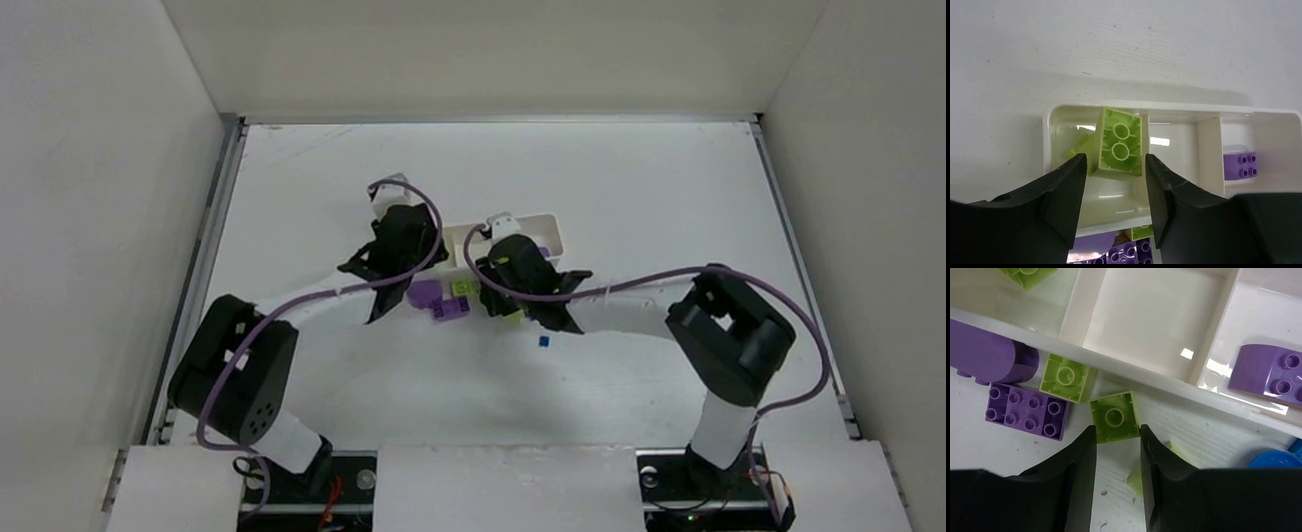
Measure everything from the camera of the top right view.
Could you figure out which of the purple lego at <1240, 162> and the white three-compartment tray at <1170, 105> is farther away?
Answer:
the purple lego
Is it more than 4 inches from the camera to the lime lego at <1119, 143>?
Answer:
yes
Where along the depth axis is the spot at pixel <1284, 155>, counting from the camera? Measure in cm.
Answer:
26.5 centimetres
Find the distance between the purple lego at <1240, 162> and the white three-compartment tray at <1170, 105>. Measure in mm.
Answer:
138 millimetres
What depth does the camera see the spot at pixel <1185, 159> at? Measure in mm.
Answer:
256 millimetres
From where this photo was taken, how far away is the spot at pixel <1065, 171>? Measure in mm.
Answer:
108 millimetres
